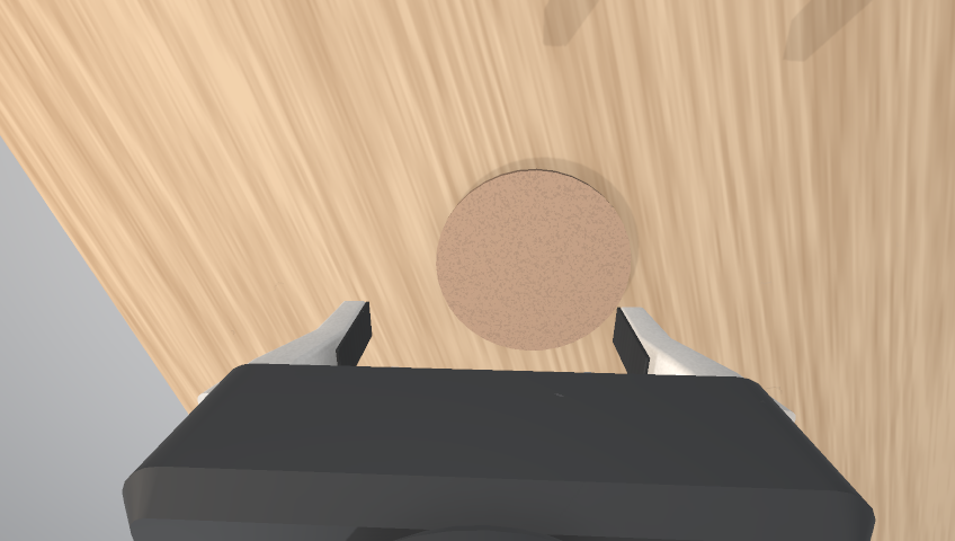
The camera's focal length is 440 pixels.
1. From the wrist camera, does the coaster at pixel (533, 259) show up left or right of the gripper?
Easy: right.
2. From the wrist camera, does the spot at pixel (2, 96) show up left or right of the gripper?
Easy: left.
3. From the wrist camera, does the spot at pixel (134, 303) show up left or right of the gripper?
Easy: left.
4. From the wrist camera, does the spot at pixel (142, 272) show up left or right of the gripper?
Easy: left.
